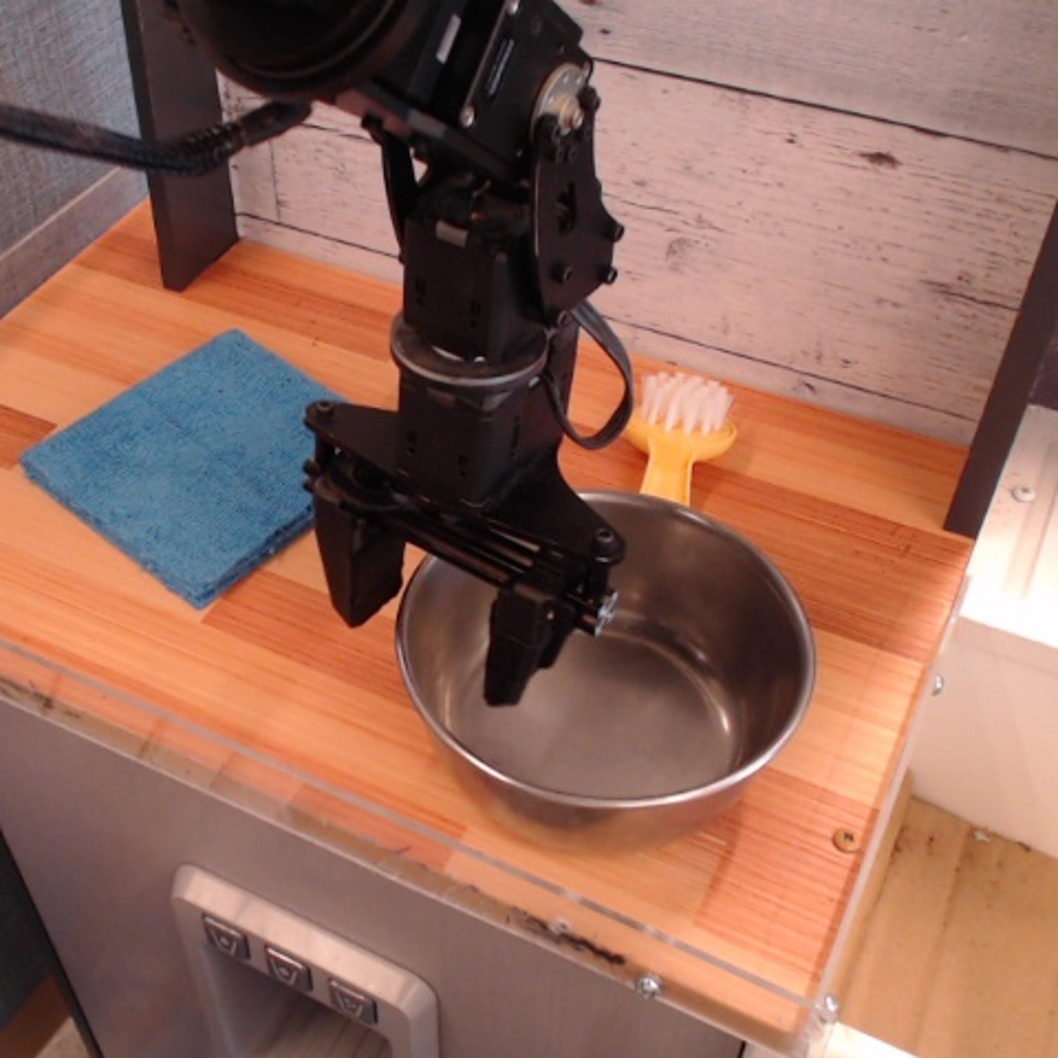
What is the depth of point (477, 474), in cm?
34.5
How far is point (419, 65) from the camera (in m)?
0.252
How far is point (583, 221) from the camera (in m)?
0.313
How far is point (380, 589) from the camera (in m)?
0.415
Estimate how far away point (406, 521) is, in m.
0.381
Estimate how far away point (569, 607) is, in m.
0.352
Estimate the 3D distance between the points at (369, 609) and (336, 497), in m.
0.049
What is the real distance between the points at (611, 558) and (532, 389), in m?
0.048
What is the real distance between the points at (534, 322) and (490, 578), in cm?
7.7
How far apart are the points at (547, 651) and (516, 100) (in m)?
0.148
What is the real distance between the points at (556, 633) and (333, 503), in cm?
7.5
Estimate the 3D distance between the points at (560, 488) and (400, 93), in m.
0.137
